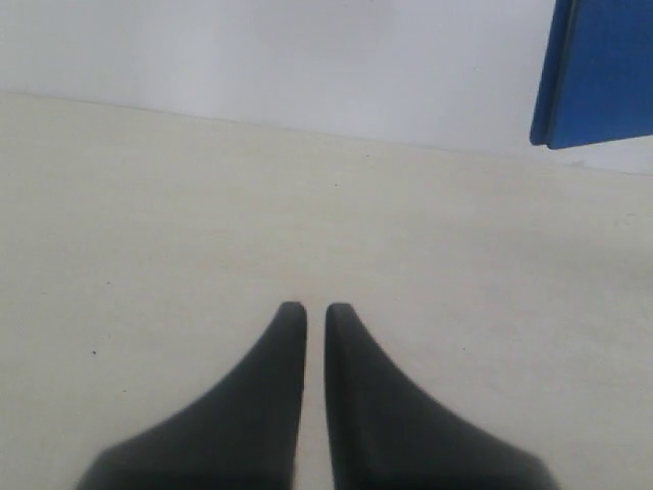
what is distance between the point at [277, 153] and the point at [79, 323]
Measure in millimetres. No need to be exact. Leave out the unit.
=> 334
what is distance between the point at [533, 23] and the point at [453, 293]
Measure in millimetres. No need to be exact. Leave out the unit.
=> 367
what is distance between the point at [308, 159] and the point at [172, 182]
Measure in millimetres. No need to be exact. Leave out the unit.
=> 171
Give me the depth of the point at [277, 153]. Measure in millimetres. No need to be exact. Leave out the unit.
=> 630
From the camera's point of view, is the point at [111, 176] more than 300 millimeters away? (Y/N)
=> Y
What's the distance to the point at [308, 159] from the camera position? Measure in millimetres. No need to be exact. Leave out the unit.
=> 627
